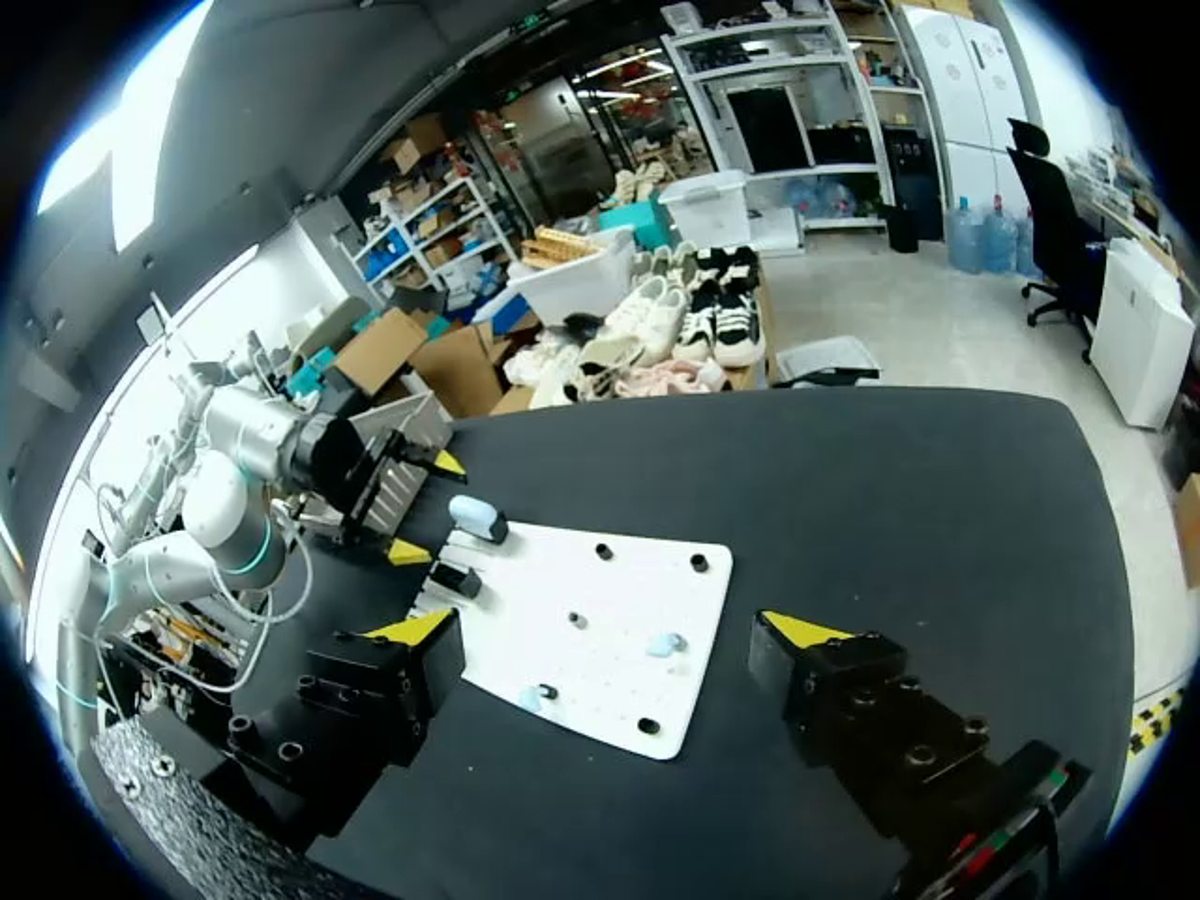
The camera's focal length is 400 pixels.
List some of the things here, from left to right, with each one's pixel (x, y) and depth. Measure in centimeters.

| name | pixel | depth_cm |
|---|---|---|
| cardboard box | [381, 349] | 126.5 |
| cardboard box | [449, 248] | 331.6 |
| white plastic bin | [595, 284] | 113.8 |
| white board | [600, 636] | 27.2 |
| white shoe | [659, 332] | 91.8 |
| black and white sneaker | [696, 338] | 84.8 |
| white plastic bin | [709, 210] | 108.9 |
| black and white sneaker | [739, 340] | 78.0 |

